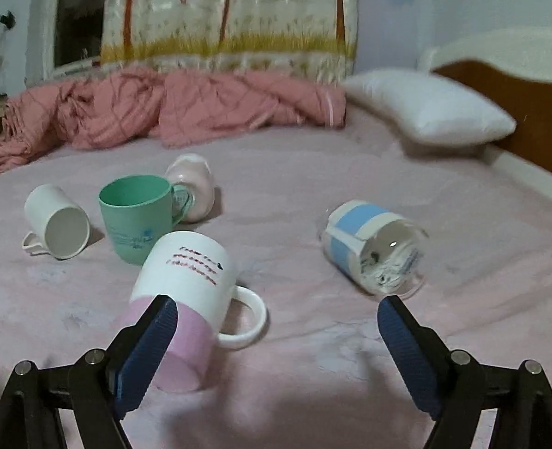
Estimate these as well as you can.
Query: How far are the spot at pixel <131, 270> and the spot at pixel <494, 186> from each other? Give it in m. Answer in a sentence.
Result: The estimated distance from the spot at pixel <494, 186> to the spot at pixel <131, 270> is 0.818 meters.
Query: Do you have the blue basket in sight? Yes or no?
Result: No
